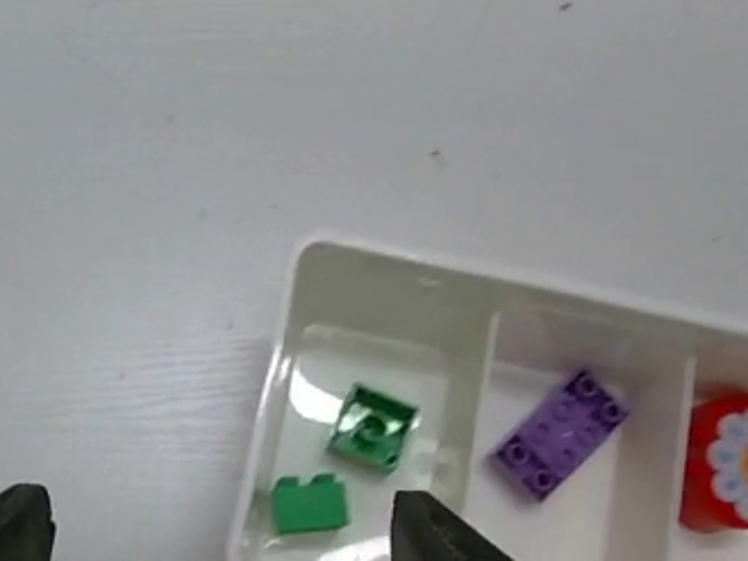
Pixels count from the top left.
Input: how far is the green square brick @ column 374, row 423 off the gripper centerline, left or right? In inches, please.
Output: 2.4 to the right
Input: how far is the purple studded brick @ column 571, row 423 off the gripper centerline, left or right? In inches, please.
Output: 6.0 to the right
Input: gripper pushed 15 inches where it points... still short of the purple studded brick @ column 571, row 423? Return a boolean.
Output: False
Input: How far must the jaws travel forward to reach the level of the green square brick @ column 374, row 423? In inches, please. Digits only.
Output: 6.9
